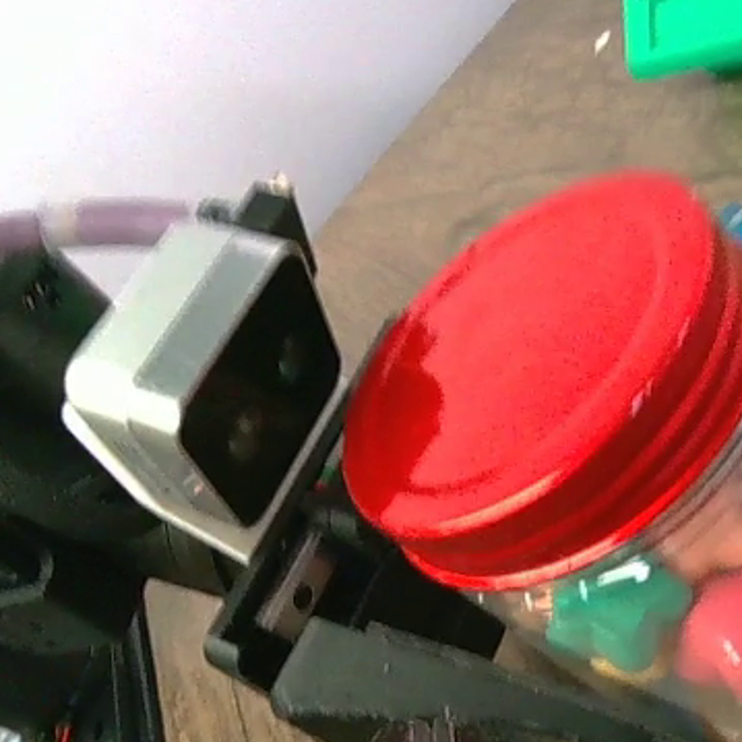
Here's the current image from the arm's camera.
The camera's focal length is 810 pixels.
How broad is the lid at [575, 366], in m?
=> 0.06
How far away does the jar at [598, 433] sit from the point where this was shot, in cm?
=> 9
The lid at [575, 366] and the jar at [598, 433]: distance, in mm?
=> 13
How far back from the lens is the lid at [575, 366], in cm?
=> 10
